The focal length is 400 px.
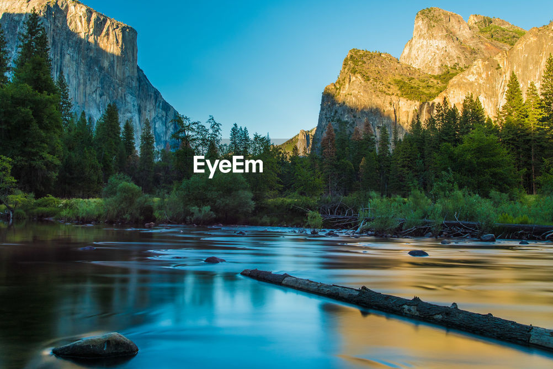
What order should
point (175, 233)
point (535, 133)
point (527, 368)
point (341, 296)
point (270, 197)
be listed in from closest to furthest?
point (527, 368), point (341, 296), point (175, 233), point (270, 197), point (535, 133)

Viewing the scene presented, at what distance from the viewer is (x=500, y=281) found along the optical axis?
10003mm

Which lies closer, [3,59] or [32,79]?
[32,79]

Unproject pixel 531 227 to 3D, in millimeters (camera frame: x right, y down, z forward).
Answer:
(15562, 2592, 24127)

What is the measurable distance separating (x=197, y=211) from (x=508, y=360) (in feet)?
116

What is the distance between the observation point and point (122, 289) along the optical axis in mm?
8294

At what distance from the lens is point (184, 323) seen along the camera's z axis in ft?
19.8

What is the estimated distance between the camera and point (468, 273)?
1133 cm

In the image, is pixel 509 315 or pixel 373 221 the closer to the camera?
pixel 509 315

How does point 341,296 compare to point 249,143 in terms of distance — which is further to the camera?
point 249,143

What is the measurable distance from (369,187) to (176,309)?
2845 inches

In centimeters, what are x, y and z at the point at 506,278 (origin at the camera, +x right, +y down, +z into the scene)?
(611, 247, 1058)

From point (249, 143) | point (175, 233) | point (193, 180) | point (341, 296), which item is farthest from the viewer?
point (249, 143)

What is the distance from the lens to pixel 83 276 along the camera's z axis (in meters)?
9.58

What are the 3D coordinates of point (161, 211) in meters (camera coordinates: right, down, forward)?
(-11.17, 2.57, 38.95)

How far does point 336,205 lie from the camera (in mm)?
41067

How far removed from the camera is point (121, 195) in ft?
124

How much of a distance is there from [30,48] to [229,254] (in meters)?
53.8

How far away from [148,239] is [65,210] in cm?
2251

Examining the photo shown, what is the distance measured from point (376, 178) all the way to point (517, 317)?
7448 cm

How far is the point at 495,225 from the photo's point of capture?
25.2 m

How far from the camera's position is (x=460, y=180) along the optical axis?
148ft

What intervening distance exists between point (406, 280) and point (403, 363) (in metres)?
6.09
